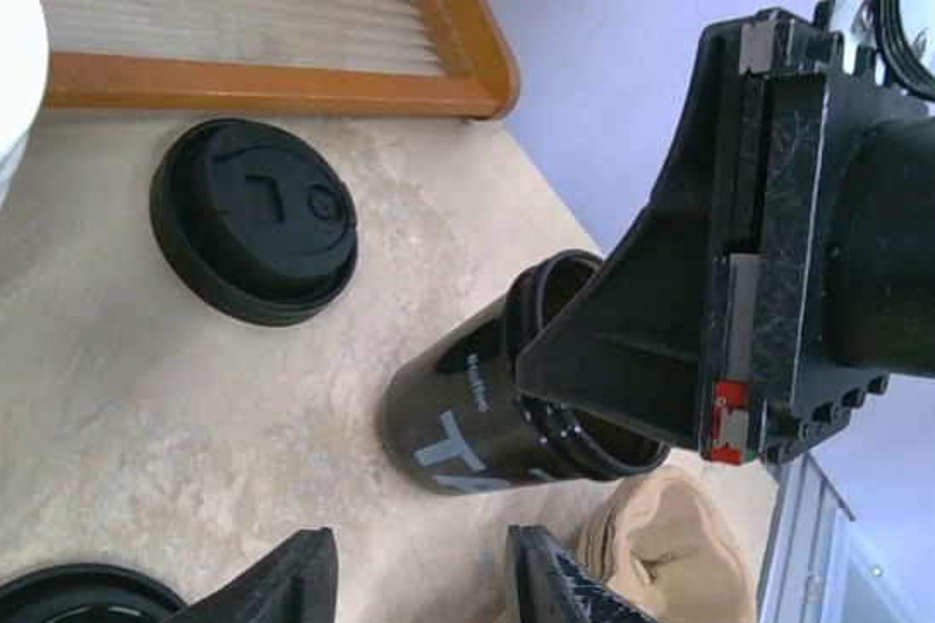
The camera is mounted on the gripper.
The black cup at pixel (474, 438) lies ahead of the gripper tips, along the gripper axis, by 10.8 centimetres.
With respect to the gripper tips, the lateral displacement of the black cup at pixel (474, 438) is 1.3 centimetres to the right.
